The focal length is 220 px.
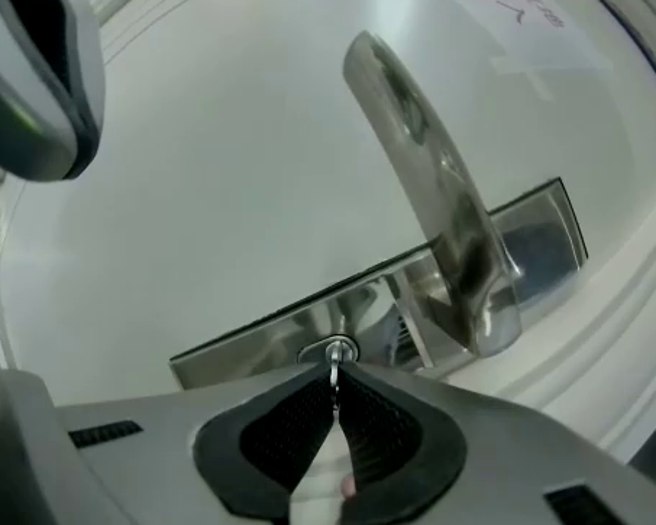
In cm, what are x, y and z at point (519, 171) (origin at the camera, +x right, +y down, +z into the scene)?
(12.8, -6.1, 11.1)

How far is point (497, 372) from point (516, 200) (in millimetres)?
108

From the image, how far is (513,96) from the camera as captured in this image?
4.27 inches

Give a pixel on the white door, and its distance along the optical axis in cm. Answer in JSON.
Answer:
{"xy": [206, 178], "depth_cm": 14.0}

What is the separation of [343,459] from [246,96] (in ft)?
0.852

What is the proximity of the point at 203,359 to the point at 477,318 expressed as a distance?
0.162m

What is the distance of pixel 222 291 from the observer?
138 millimetres

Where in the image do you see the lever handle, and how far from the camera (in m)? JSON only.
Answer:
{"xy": [429, 184], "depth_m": 0.065}

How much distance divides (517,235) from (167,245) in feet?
0.789

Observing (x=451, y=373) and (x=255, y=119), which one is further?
(x=255, y=119)

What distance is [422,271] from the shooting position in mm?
112

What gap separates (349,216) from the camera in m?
0.127

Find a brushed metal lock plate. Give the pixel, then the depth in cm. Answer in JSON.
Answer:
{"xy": [252, 331], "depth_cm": 13.1}

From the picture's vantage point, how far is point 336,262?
0.420ft

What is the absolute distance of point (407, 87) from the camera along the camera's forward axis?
0.058 metres

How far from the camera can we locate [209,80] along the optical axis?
0.139 m

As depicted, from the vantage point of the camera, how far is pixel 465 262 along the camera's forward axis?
0.062 meters

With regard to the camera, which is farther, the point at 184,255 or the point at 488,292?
the point at 184,255

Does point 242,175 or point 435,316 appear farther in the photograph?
point 242,175

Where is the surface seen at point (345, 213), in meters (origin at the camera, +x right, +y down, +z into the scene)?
(0.010, -0.029, 0.127)
